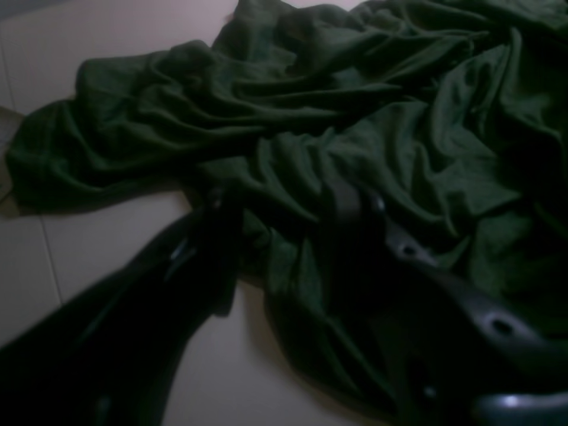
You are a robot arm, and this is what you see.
What distance separates the point at (199, 77) from the camera?
~26.3 cm
So how far is the point at (349, 72) from the point at (479, 207)?
~13.8 cm
Measure the straight-line distance from the point at (199, 77) to the point at (464, 84).
~20.7 cm
Distance of the point at (203, 54) relative to the point at (92, 165)?
~12.7 cm
depth of the point at (203, 54)
~27.1 cm
How far off is the point at (307, 396) from whoever took this picture?
~16.9 cm
Could you estimate how far the point at (349, 72) is from the camera?
~25.1 cm
Camera distance of the point at (464, 84)?
~24.0 cm
